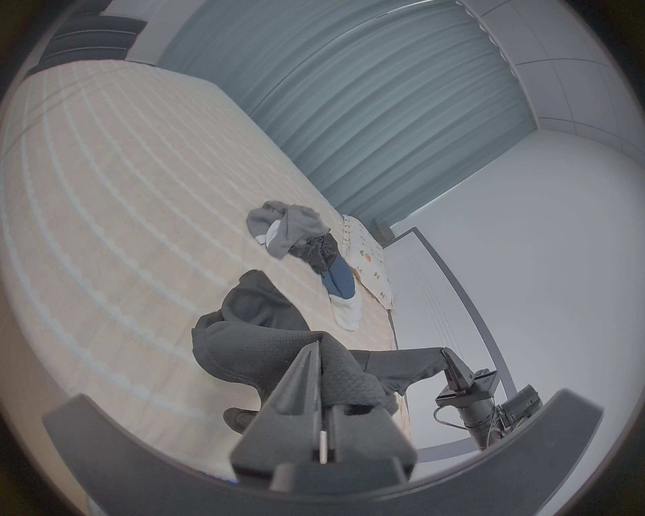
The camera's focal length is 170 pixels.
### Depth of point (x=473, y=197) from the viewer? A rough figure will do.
Roughly 110 centimeters.

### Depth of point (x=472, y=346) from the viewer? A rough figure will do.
Roughly 52 centimeters.

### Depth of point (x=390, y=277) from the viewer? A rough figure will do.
Roughly 116 centimeters.

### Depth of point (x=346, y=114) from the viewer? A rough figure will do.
Roughly 118 centimeters.

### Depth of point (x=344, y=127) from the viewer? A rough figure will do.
Roughly 125 centimeters.

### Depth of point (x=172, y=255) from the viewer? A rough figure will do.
Roughly 25 centimeters.

